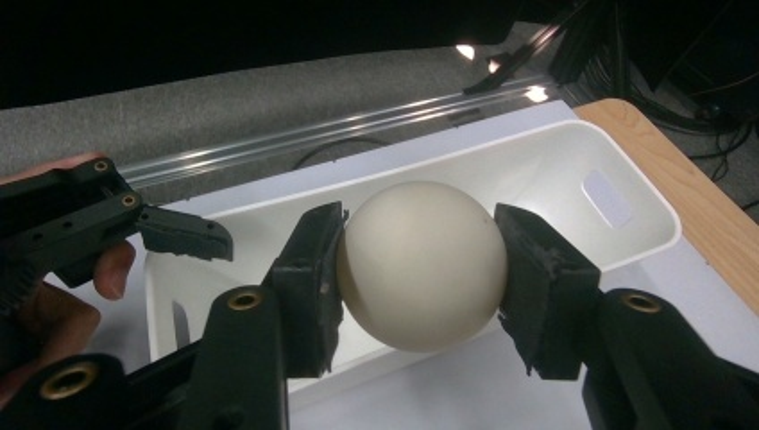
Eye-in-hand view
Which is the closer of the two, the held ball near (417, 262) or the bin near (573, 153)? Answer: the held ball
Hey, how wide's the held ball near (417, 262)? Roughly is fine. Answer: 4 centimeters
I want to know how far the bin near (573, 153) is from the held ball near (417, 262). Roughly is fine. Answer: 23 centimeters
